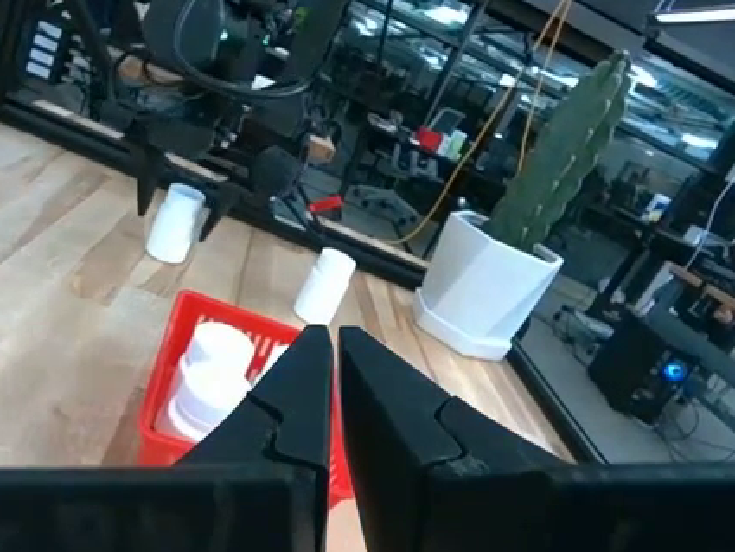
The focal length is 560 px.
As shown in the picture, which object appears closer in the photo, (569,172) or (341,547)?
(341,547)

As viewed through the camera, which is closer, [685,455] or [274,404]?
[274,404]

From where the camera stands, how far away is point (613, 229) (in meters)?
4.133

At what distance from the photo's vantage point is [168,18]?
0.388 metres

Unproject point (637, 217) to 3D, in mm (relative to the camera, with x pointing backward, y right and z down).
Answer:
(-4041, 1796, -402)

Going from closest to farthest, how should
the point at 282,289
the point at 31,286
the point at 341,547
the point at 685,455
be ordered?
1. the point at 341,547
2. the point at 31,286
3. the point at 282,289
4. the point at 685,455

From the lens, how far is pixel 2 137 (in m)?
0.610

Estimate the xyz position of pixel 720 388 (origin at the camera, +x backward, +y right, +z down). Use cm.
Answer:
(-331.9, 188.7, 60.4)

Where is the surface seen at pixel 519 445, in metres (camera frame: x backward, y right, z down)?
(-0.065, 0.017, 0.019)

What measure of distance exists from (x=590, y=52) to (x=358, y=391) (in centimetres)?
499.4

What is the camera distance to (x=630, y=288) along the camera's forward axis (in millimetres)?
4076

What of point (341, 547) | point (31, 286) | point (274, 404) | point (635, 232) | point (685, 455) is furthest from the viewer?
point (635, 232)

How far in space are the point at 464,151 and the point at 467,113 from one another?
0.423 meters

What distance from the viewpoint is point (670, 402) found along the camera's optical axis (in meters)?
3.445

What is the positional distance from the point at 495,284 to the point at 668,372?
301.9cm

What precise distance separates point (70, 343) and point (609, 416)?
329.7cm

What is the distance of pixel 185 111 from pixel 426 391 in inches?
16.92

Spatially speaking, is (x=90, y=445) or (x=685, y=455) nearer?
(x=90, y=445)

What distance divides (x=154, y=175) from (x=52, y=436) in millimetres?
293

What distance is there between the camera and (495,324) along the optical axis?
673mm

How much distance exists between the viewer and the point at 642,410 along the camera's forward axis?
3.335m

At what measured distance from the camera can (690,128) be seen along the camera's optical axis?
4470 millimetres

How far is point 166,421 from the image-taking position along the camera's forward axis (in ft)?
0.884
